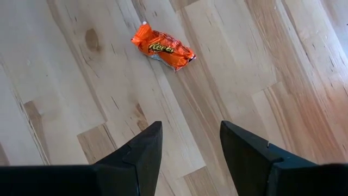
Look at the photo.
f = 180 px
I'd like to know the width of the single orange candy at (162,51). (Unit: cm) Reply in plain English.
Answer: 3.2 centimetres, roughly.
What's the real length of the single orange candy at (162,51), longest dimension, in cm? Reply in plain English.
Answer: It's 7.1 centimetres long.
What distance separates the single orange candy at (162,51) from the camera, in cm? Reply in plain English.
Answer: I'd estimate 20.4 centimetres.
